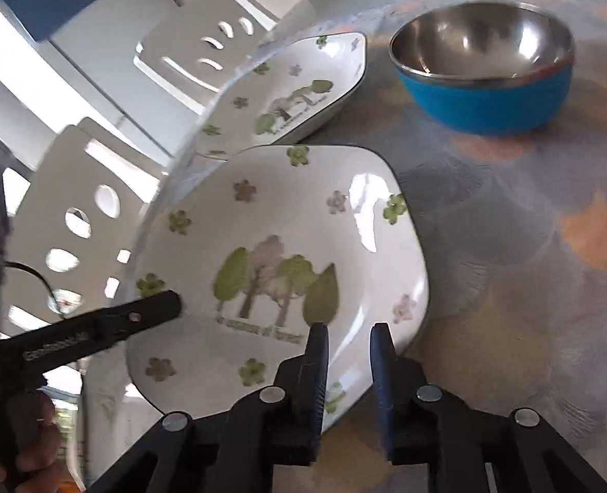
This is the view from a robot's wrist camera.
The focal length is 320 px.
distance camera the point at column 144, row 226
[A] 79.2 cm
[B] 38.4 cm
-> B
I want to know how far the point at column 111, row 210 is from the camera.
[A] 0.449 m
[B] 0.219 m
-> A
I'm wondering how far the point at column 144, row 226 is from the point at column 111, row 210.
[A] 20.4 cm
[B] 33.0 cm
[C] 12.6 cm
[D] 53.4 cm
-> C
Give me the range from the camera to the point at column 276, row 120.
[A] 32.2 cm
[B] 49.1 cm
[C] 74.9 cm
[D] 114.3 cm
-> A
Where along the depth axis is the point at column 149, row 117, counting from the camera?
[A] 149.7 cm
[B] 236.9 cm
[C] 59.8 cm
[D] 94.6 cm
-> D
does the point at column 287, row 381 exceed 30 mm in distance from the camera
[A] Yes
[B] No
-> A
